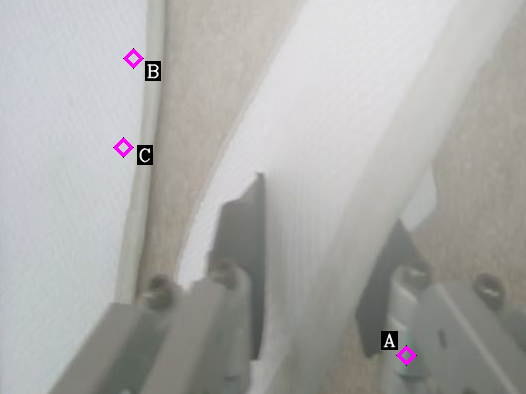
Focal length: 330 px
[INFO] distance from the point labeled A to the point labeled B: 0.173 metres
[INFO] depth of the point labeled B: 0.184 metres
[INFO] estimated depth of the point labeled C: 0.181 metres
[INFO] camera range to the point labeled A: 0.082 metres
